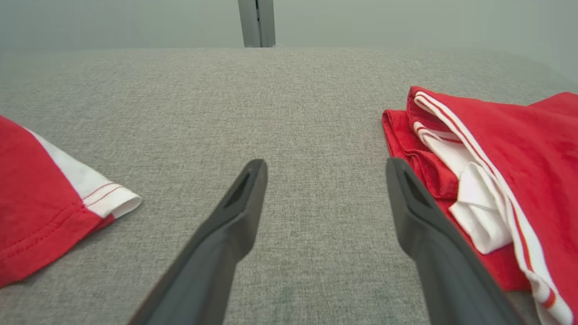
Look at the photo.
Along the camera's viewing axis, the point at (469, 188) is 15.6 cm out.
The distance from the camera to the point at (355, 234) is 16.4 cm.
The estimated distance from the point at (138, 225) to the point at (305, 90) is 16.8 cm.
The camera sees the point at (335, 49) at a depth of 35.0 cm.
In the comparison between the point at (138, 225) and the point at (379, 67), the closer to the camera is the point at (138, 225).
